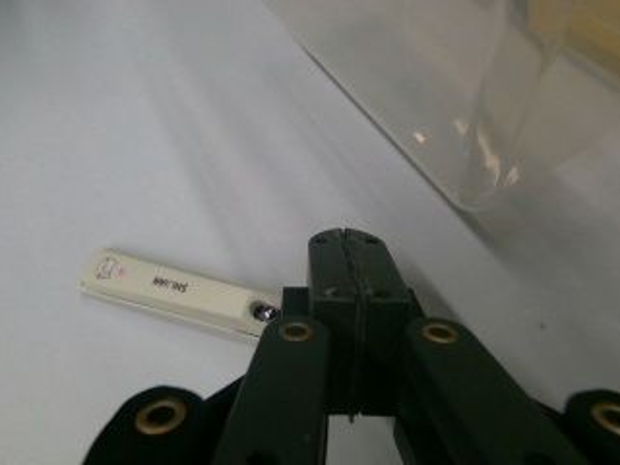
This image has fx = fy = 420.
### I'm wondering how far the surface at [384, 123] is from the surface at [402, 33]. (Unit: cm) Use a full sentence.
The surface at [384, 123] lies at a distance from the surface at [402, 33] of about 5 cm.

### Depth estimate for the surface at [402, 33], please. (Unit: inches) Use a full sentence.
From the lens, the surface at [402, 33] is about 6 in away.

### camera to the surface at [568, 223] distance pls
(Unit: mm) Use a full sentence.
The distance from the camera to the surface at [568, 223] is 118 mm.

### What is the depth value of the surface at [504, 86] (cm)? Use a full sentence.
Relative to the camera, the surface at [504, 86] sits at a depth of 14 cm.

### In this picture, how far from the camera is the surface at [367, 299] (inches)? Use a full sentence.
From where the picture was taken, the surface at [367, 299] is about 3 in away.

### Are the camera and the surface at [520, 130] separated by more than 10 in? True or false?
false

